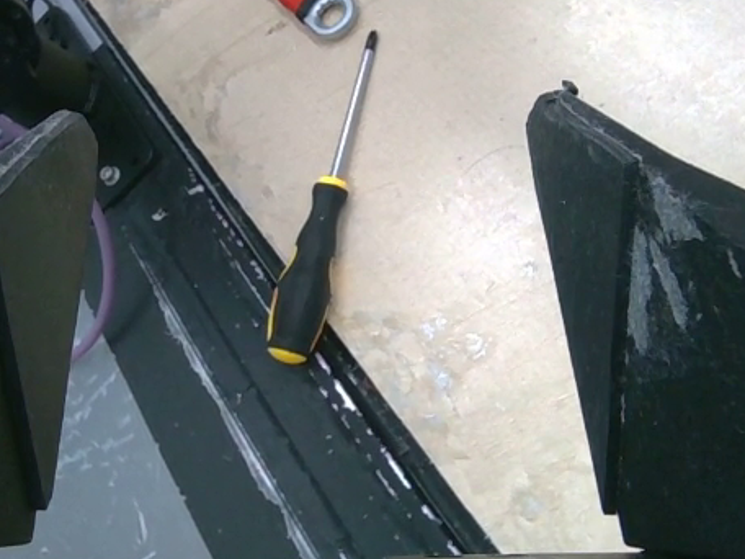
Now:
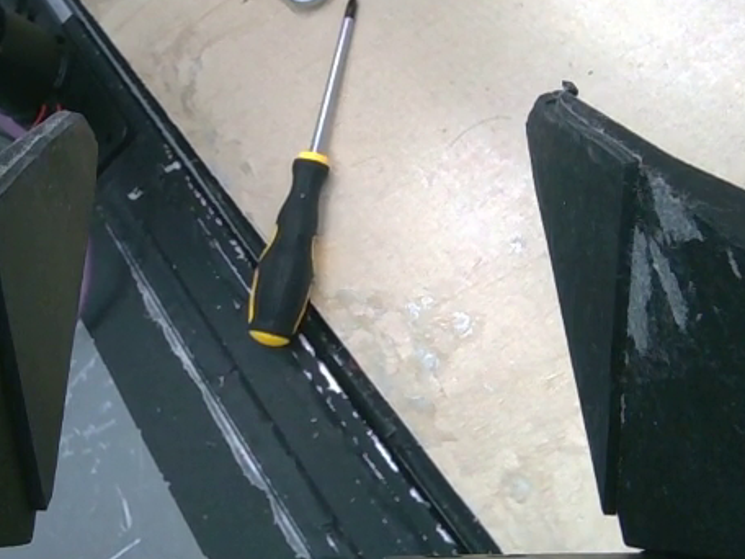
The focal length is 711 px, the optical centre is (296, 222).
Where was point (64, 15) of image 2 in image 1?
[95, 44]
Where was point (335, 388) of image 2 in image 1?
[350, 405]
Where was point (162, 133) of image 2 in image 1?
[186, 157]
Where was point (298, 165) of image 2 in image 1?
[317, 189]
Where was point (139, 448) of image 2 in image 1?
[156, 462]
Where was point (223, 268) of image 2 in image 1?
[242, 288]
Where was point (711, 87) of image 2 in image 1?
[718, 120]
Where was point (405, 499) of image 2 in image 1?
[417, 516]
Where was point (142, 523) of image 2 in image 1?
[158, 536]
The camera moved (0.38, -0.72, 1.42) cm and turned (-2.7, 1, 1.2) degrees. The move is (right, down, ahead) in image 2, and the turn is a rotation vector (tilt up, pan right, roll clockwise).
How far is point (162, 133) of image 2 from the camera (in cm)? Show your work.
Same point in image 1: (186, 157)
Lens distortion: small
With the camera's turn undone = (186, 157) rotated by (2.7, -1, -1.2) degrees = (171, 125)
Shift in x = 171 - 162 = 9 px, too small to triangulate
Depth by eye ≈ 48.5 cm
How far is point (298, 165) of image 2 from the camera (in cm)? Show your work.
Same point in image 1: (317, 189)
Lens distortion: small
With the camera's turn undone = (317, 189) rotated by (2.7, -1, -1.2) degrees = (304, 155)
Shift in y = 155 - 165 = -10 px
Pixels from centre = 155 - 222 = -67 px
Depth = (focal length · move down - pixels from centre · move ahead) / shift = (711 · (-0.72) - (-67) · 1.42) / (-10) = (-511.92 - (-95.14)) / (-10) = -416.78 / (-10) = 41.7 cm
